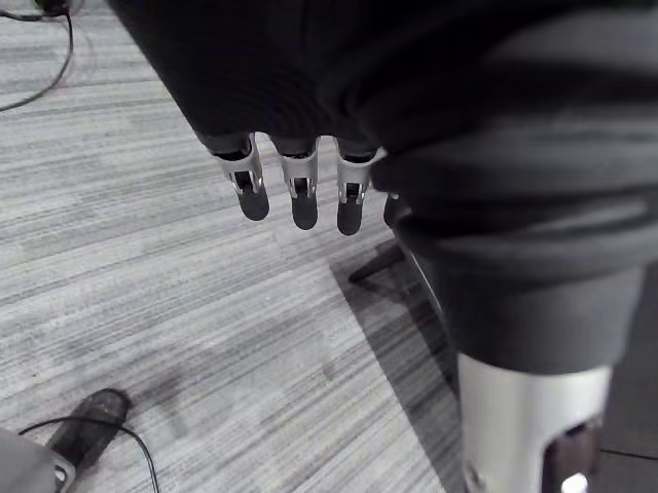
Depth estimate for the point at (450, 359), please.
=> approx. 0.796m
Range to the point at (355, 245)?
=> approx. 0.767m
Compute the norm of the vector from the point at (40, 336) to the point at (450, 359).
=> approx. 0.827m
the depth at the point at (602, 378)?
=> approx. 0.052m
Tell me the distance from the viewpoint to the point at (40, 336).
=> approx. 0.479m
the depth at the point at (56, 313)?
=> approx. 0.495m
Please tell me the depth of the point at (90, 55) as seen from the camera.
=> approx. 0.634m
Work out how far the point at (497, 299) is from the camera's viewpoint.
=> approx. 0.048m
